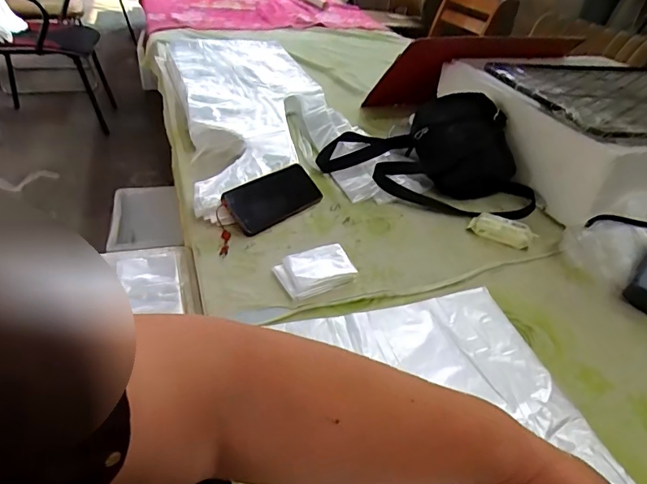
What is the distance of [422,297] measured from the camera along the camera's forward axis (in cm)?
60.0

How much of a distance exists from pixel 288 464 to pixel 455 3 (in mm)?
2337

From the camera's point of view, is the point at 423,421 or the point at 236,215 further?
the point at 236,215

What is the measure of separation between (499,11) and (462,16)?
0.157 m

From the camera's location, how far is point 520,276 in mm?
648

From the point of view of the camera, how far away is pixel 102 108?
94.11 inches

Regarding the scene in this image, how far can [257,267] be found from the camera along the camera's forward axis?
644mm

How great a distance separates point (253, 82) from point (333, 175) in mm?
457

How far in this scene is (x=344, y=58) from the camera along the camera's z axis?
145.8 cm

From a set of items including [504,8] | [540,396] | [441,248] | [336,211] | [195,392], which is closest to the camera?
[195,392]

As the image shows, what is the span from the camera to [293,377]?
0.873 feet

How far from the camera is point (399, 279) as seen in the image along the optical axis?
0.625 m

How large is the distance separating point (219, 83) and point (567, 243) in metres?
0.865

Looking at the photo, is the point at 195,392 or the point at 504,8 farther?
the point at 504,8

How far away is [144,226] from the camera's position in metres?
1.517

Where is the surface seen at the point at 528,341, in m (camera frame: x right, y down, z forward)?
(0.251, 0.122, 0.561)

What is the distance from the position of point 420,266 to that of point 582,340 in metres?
0.218

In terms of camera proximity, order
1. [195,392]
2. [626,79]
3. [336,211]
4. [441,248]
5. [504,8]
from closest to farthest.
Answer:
[195,392], [441,248], [336,211], [626,79], [504,8]

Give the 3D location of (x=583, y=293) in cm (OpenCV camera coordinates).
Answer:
(35.8, 7.1, 63.2)

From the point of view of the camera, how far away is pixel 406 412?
291mm

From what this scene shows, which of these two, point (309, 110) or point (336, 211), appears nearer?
point (336, 211)

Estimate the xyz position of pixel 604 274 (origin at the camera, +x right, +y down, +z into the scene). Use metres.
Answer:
(0.399, 0.047, 0.652)

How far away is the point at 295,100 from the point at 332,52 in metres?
0.513
